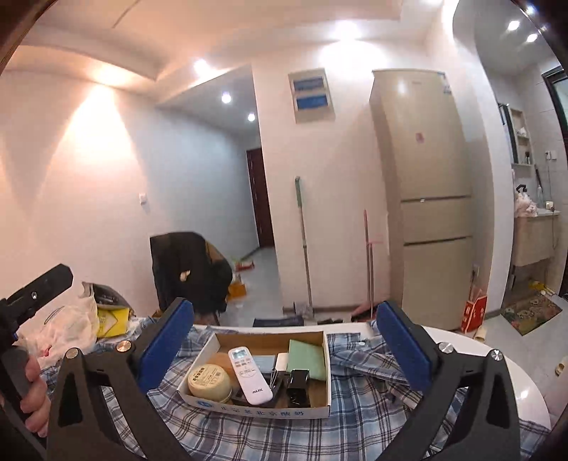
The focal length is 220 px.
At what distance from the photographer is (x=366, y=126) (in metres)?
1.47

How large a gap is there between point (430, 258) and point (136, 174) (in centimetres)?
256.5

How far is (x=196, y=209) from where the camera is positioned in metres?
2.77

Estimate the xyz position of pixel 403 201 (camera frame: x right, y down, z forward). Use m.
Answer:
(0.674, -0.198, 1.083)

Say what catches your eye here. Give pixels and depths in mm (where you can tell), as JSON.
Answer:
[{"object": "cardboard box", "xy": [320, 409], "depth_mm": 224}, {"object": "plaid cloth", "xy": [269, 439]}]

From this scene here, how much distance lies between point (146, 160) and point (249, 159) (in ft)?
9.28

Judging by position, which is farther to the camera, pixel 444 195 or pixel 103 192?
pixel 103 192

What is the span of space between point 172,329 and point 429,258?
1.37 m

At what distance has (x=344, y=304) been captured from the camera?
5.852 feet

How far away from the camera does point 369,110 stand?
4.699 feet

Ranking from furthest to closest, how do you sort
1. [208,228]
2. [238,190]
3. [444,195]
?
[238,190] > [208,228] > [444,195]

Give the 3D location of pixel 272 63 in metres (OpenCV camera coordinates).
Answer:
(-0.094, -1.591, 1.536)

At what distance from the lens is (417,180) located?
1030 millimetres

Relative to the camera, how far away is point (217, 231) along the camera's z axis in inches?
128.57

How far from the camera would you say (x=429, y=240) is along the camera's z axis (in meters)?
1.07

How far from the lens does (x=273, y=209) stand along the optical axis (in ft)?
5.91

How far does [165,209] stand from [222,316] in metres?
1.33

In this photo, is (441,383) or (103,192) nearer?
(441,383)
